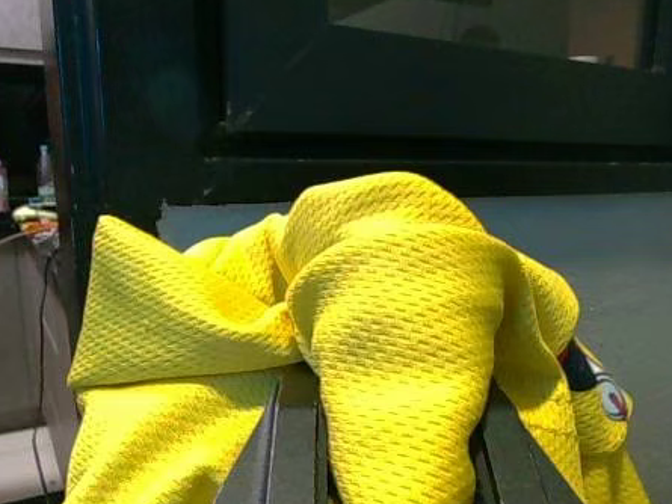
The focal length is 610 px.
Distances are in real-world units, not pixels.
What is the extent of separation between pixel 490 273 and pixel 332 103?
12.87 inches

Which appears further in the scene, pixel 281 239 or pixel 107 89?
pixel 107 89

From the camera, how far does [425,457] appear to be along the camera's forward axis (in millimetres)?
70

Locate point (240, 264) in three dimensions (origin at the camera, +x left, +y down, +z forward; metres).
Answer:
(0.019, 0.003, 0.122)

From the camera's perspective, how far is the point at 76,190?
0.306 metres

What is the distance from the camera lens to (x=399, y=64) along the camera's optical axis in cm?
42.9

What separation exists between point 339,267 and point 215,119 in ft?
0.923

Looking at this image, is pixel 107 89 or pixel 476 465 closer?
pixel 476 465

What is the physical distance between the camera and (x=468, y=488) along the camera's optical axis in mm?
72

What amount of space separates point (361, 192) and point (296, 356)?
29 mm

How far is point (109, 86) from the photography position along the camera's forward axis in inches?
12.18

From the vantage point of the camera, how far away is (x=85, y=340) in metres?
0.118

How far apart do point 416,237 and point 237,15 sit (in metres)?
0.309

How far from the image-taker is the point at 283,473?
0.073 metres

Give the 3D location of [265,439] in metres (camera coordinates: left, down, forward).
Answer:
(0.010, 0.025, 0.081)

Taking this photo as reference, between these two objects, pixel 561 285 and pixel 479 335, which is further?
pixel 561 285

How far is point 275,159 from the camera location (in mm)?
365
